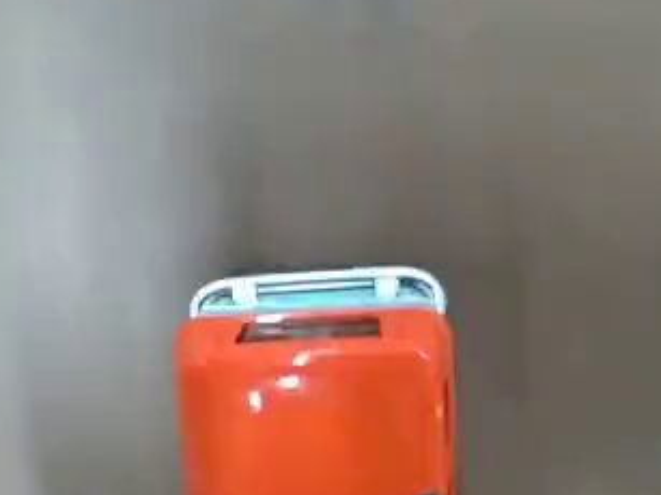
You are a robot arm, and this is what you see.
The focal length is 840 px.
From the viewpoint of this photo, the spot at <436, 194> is 176 mm away.
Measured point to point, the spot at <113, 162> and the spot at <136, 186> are 6 mm apart.
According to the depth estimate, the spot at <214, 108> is 172 mm from the camera.
